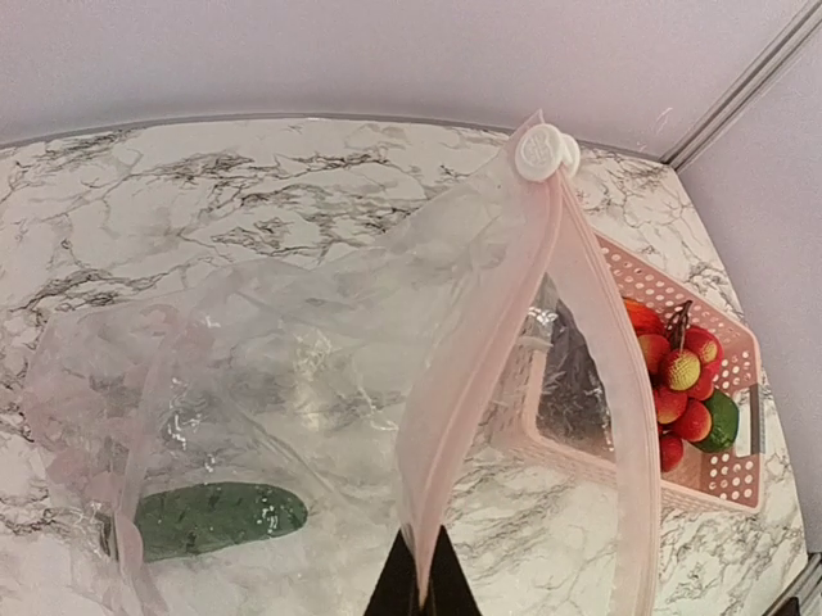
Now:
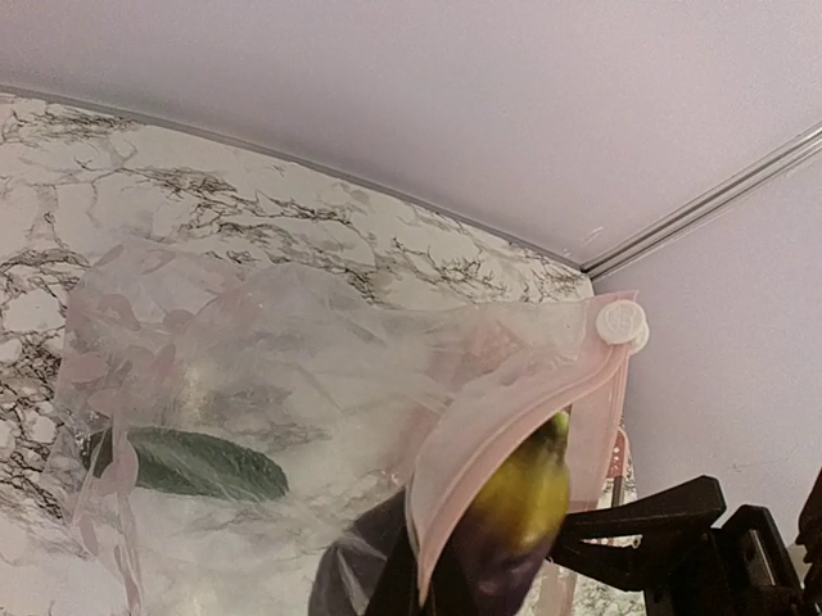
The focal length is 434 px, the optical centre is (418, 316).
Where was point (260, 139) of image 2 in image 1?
[269, 105]
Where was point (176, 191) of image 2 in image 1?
[189, 180]
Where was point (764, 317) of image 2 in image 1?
out of view
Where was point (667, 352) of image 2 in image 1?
[776, 232]
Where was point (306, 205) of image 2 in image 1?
[333, 155]
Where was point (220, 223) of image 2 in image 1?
[242, 197]
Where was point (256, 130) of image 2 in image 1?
[261, 97]
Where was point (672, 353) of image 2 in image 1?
[782, 232]
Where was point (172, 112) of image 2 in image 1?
[171, 108]
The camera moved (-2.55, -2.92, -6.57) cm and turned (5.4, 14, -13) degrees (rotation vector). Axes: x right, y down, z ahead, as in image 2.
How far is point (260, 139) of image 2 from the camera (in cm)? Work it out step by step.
Same point in image 1: (269, 105)
Lens distortion: too large to triangulate
Depth by eye: about 48.2 cm
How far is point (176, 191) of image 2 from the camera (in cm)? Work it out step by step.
Same point in image 1: (189, 180)
Lens distortion: too large to triangulate
Depth by eye: about 38.5 cm
